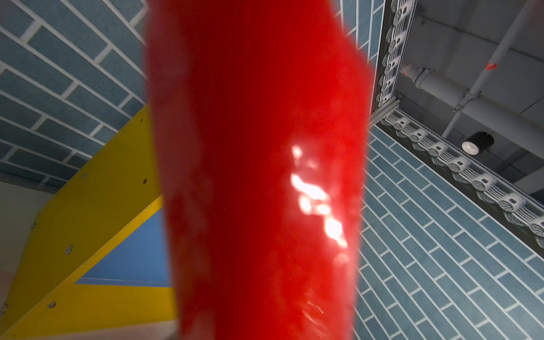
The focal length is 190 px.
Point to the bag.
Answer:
[255,147]

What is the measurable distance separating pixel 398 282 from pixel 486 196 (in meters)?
0.37

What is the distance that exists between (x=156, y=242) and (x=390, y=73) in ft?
2.80

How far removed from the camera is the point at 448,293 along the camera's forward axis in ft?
1.85

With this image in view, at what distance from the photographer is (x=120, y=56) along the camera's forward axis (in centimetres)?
31.5

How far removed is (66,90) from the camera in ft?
1.03

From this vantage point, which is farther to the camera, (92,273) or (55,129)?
(55,129)

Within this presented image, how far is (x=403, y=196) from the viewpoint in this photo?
0.69m

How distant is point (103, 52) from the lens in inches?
11.91

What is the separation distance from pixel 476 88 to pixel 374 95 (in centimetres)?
171.4

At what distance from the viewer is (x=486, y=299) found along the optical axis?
0.53 metres

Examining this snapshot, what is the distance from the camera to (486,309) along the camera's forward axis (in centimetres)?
52.5

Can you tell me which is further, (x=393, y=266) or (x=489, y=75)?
(x=489, y=75)

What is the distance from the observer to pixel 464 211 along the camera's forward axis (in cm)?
60.7

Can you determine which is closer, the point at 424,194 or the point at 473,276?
the point at 473,276

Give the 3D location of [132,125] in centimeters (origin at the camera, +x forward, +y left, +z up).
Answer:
(30.2, 21.0, 9.0)

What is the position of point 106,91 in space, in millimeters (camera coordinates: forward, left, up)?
(339, 281, 158)

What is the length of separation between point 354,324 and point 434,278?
284 millimetres
